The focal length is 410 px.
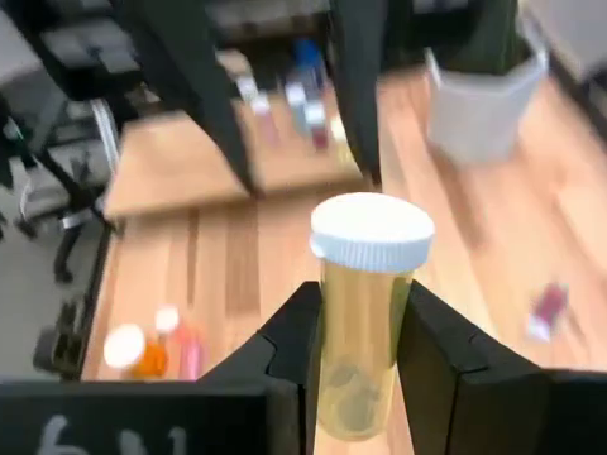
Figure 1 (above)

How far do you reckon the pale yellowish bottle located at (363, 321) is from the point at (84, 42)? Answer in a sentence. The distance separating the pale yellowish bottle located at (363, 321) and the point at (84, 42) is roughly 0.144 metres.
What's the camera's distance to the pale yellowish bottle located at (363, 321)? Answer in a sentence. The distance from the camera to the pale yellowish bottle located at (363, 321) is 0.090 metres.
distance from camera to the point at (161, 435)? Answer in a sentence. The point at (161, 435) has a depth from the camera of 0.036 metres.
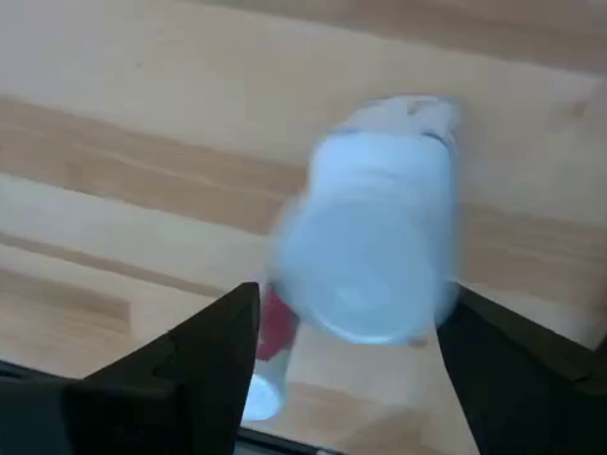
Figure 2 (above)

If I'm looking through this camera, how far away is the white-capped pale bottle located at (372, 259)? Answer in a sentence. From the viewpoint of this photo, the white-capped pale bottle located at (372, 259) is 0.090 metres away.
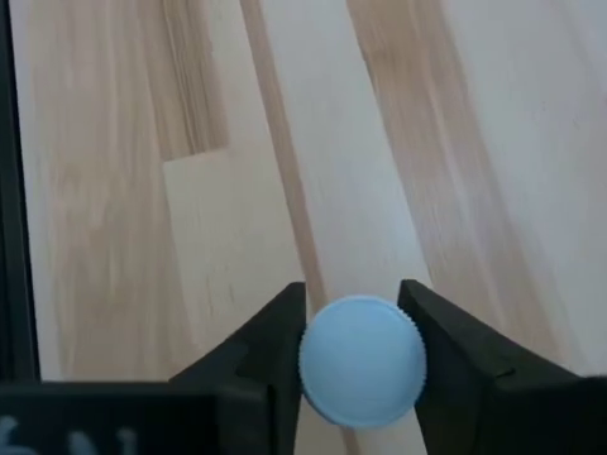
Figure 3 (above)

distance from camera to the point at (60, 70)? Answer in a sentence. The estimated depth of the point at (60, 70) from the camera is 0.173 metres.
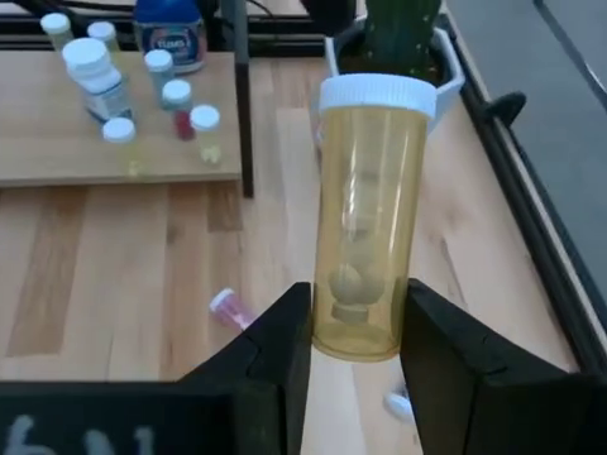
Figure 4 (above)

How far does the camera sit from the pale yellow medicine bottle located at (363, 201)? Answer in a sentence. Measured from the camera, the pale yellow medicine bottle located at (363, 201) is 0.093 metres away.
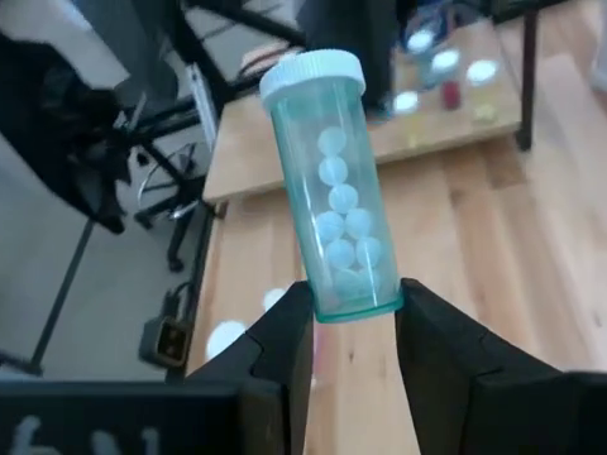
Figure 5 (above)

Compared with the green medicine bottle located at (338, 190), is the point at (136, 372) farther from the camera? yes
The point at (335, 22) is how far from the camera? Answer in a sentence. The z-distance from the camera to the point at (335, 22) is 0.129 metres.
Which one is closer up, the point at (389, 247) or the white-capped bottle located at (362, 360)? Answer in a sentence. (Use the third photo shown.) The point at (389, 247) and the white-capped bottle located at (362, 360) differ in depth, and the closer of them is the white-capped bottle located at (362, 360).
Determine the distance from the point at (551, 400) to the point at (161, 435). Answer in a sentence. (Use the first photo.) The point at (161, 435) lies at a distance from the point at (551, 400) of about 0.038 metres.
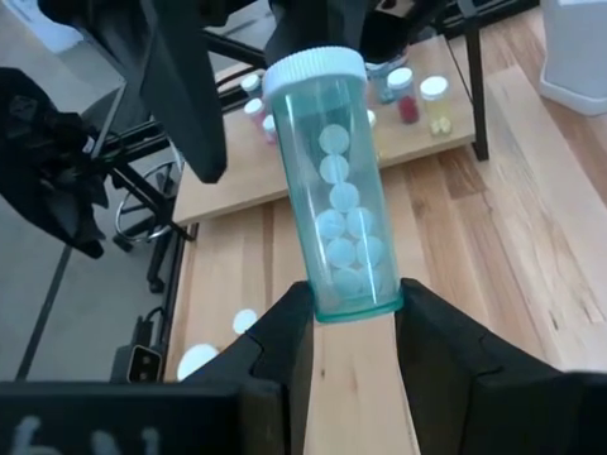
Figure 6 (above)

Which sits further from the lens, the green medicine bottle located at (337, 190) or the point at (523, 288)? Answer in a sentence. Of the point at (523, 288) and the green medicine bottle located at (337, 190), the one farther from the camera is the point at (523, 288).
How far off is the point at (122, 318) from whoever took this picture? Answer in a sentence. The camera is separated from the point at (122, 318) by 1.727 metres.
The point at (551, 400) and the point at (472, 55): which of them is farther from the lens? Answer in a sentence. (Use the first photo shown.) In terms of distance to the camera, between the point at (551, 400) and the point at (472, 55) the larger belongs to the point at (472, 55).
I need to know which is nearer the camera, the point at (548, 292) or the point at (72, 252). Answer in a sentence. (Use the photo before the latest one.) Between the point at (548, 292) and the point at (72, 252), the one that comes first in depth is the point at (548, 292).
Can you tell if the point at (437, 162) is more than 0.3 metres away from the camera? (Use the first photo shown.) yes
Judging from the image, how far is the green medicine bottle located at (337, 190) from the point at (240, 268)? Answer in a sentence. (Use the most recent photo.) The vector from the green medicine bottle located at (337, 190) to the point at (240, 268) has a length of 0.439 metres.
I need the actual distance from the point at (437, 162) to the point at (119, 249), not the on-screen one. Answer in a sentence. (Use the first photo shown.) A string stretched from the point at (437, 162) to the point at (119, 249) would measure 0.487 metres.
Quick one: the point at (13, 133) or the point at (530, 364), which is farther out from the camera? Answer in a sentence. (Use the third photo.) Of the point at (530, 364) and the point at (13, 133), the one sitting further away is the point at (13, 133).
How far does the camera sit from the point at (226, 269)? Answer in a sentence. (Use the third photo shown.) The camera sees the point at (226, 269) at a depth of 0.151 metres.
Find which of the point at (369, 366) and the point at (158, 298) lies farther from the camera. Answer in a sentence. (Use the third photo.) In terms of distance to the camera, between the point at (369, 366) and the point at (158, 298) the larger belongs to the point at (158, 298).
